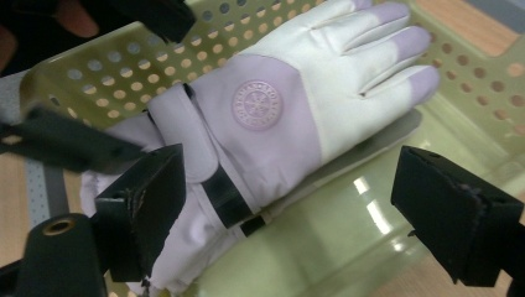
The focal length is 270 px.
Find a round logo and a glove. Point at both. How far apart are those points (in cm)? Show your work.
Round logo: pixel (258, 104), depth ≈ 16.0 cm
Glove: pixel (317, 87), depth ≈ 16.3 cm
Gap across the image ≈ 3.7 cm
Depth gap = 16.3 - 16.0 = 0.3 cm
Distance = sqrt(gap across the image^2 + depth gap^2) = sqrt(3.7^2 + 0.3^2) = 3.7 cm
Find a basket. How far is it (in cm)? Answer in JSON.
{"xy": [336, 246], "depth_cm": 18.1}
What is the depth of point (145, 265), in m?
0.067
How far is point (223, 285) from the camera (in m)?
0.177
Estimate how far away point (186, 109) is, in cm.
16.4
